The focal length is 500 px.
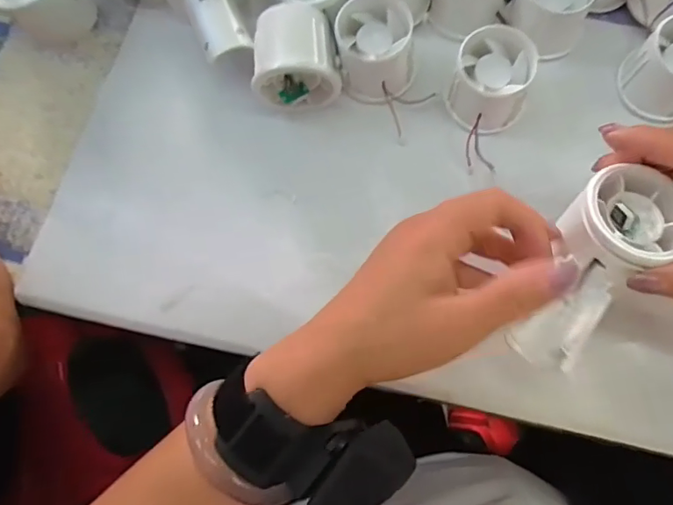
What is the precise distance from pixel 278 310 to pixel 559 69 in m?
0.264

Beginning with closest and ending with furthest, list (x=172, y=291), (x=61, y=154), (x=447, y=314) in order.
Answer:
(x=447, y=314) → (x=172, y=291) → (x=61, y=154)

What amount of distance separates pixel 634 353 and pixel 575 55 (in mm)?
215

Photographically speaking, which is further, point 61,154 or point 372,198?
point 61,154

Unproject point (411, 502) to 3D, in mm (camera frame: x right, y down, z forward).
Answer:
(56, 181, 378)

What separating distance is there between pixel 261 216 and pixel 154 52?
0.153 m

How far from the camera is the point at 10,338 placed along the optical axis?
0.343 m

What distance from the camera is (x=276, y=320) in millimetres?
339

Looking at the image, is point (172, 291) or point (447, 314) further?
point (172, 291)

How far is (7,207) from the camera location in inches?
14.73

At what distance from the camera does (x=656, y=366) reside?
1.010 ft

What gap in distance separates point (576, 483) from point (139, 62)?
65.1 centimetres

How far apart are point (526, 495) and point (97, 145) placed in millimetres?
379

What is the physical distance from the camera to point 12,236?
14.50 inches

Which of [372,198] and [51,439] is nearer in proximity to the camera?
[372,198]

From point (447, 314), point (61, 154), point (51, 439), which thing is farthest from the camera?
point (51, 439)

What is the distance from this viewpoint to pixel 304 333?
248 millimetres

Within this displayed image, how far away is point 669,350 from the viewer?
307 mm

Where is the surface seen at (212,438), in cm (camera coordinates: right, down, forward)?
(-5.6, 8.5, 25.0)

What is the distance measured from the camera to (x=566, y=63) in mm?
344

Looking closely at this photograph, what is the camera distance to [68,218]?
34.1 centimetres

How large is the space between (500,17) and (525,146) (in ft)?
0.329

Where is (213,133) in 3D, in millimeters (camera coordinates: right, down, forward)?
(-84, -84, 356)
